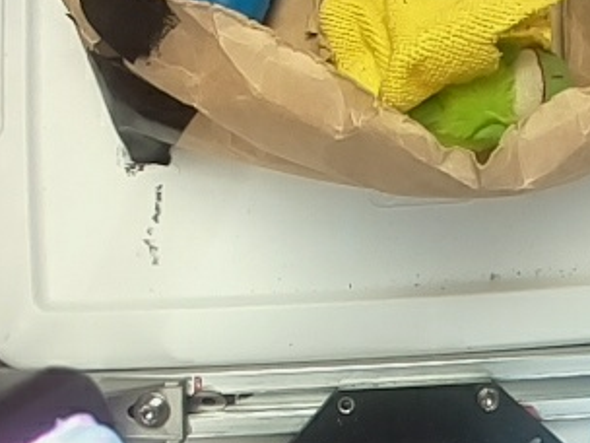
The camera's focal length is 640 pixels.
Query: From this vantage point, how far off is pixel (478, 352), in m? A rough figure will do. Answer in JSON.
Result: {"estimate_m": 0.28}
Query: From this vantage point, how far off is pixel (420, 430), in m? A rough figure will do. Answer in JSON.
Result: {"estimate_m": 0.27}
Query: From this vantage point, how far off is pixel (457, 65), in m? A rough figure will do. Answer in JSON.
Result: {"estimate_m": 0.23}
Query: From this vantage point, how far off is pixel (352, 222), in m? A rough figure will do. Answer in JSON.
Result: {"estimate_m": 0.28}
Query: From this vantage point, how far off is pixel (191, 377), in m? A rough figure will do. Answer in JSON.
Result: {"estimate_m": 0.29}
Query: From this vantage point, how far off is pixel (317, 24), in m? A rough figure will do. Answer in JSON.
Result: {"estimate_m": 0.27}
